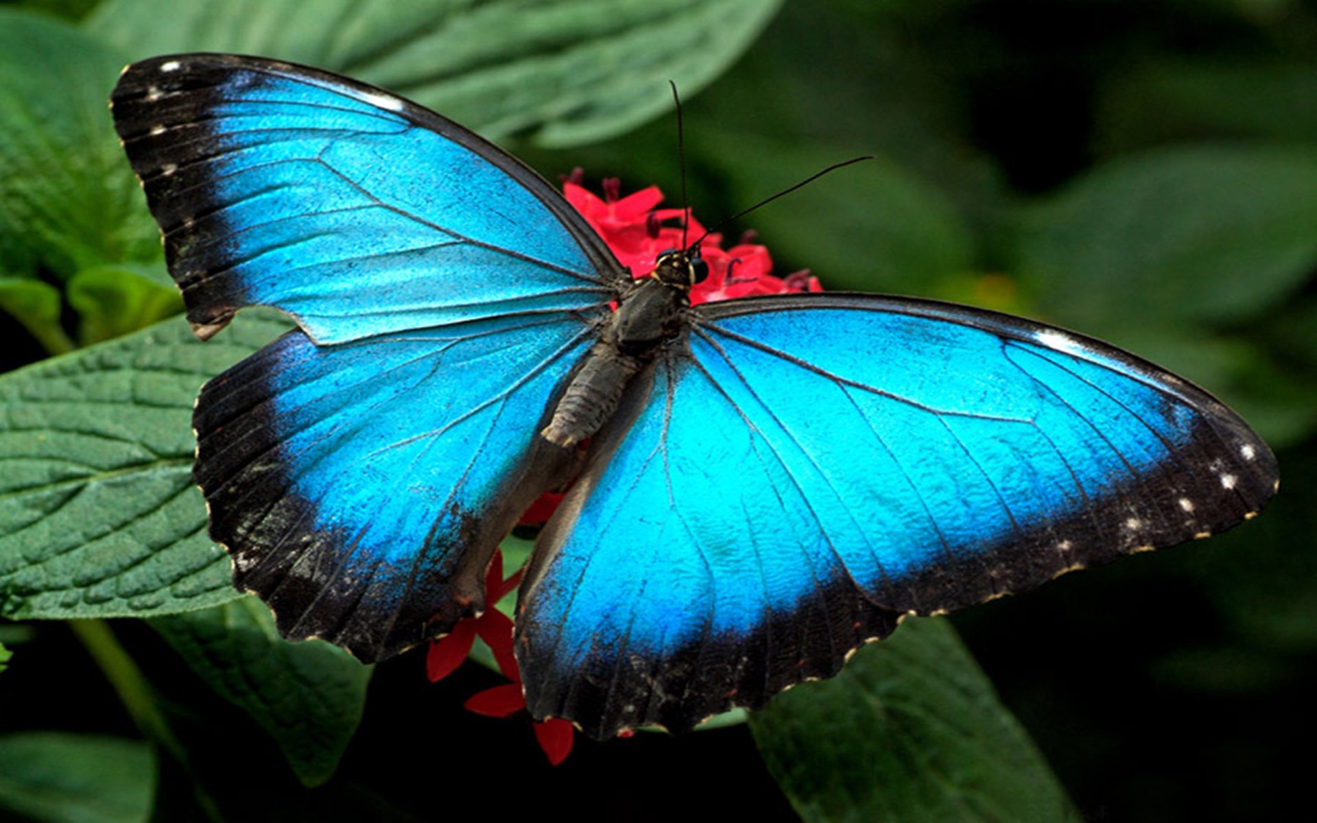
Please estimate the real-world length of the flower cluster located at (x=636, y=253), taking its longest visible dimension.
~57 mm
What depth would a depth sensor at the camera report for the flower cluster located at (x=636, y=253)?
~212 mm
